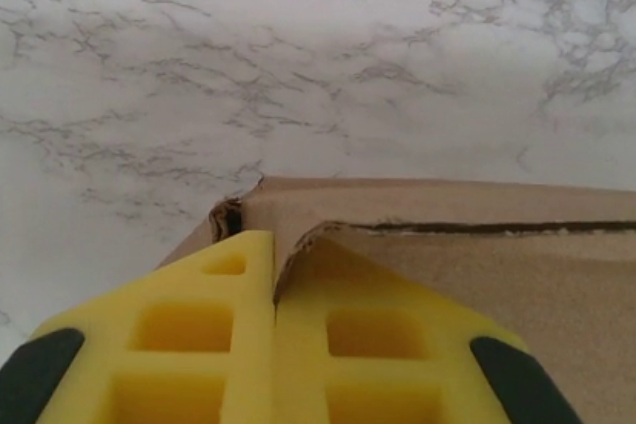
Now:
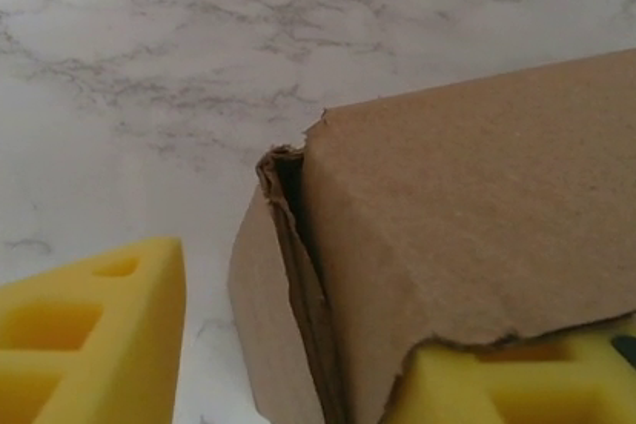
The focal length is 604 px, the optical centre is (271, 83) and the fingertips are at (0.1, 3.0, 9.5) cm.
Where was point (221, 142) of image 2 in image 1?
[188, 213]
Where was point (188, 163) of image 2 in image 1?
[154, 233]
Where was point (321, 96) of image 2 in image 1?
[281, 171]
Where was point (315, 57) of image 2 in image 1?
[277, 134]
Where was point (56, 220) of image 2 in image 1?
[16, 288]
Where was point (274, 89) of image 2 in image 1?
[238, 163]
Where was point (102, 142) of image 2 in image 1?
[67, 207]
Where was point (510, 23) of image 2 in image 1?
[447, 114]
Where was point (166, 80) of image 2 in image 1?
[134, 148]
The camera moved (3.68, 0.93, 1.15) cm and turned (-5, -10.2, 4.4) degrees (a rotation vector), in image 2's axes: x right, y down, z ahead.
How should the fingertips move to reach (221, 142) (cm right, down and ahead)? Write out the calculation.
Match in image 1: (188, 213)
Lens distortion: small
Without the rotation = (188, 213) rotated by (5, 10.2, -4.4) degrees = (304, 160)
Shift in x = 304 - 221 = 83 px
Pixels from centre = 304 - 271 = 33 px
Depth = (focal length × move right - pixels from centre × move ahead) / shift = (604 × 3.68 - 33 × 1.15) / 83 = (2222.72 - 37.95) / 83 = 2184.77 / 83 = 26.3 cm
Right of the camera = (x - centre x) × depth / focal length = (221 - 271) × 26.3 / 604 = -2.2 cm
Down from the camera = (y - centre y) × depth / focal length = (142 - 83) × 26.3 / 604 = 2.6 cm
From the fingertips = (right, down, depth) - fingertips = (-2.2, 2.6, 26.3) - (0.1, 3.0, 9.5) = (-2.3, -0.4, 16.8) cm
Would the fingertips close on that exact spot? no
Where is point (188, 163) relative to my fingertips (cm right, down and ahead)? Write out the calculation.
Match in image 1: (154, 233)
Lens distortion: small
Without the rotation = (154, 233) rotated by (5, 10.2, -4.4) degrees = (273, 180)
Shift in x = 273 - 188 = 85 px
Pixels from centre = 273 - 271 = 2 px
Depth = (focal length × move right - pixels from centre × move ahead) / shift = (604 × 3.68 - 2 × 1.15) / 85 = (2222.72 - 2.3) / 85 = 2220.42 / 85 = 26.1 cm
Right of the camera = (x - centre x) × depth / focal length = (188 - 271) × 26.1 / 604 = -3.6 cm
Down from the camera = (y - centre y) × depth / focal length = (163 - 83) × 26.1 / 604 = 3.5 cm
From the fingertips = (right, down, depth) - fingertips = (-3.6, 3.5, 26.1) - (0.1, 3.0, 9.5) = (-3.7, 0.5, 16.6) cm
Would the fingertips close on that exact spot? no
